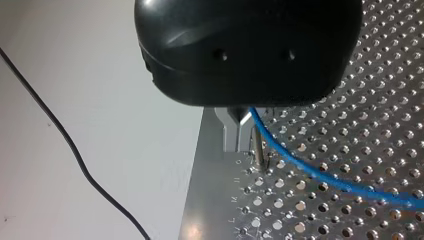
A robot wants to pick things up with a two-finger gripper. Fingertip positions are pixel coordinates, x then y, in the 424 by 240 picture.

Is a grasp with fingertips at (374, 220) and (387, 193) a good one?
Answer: No

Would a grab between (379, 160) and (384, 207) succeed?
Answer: No

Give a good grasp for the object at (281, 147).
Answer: [[311, 195], [315, 152]]

